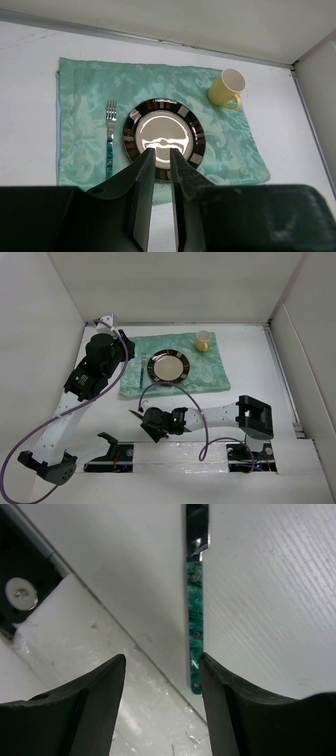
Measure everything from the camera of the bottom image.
Prompt: Is the pale taped strip at (142,687) on the left or right of the gripper as seen in the photo?
Response: Left.

Prompt: How far off are the gripper fingertips from the green-handled knife at (195,609)?
Response: 49 mm.

Prompt: In the direction the gripper is pointing, how far off is the pale taped strip at (142,687)?
Response: 6 mm.

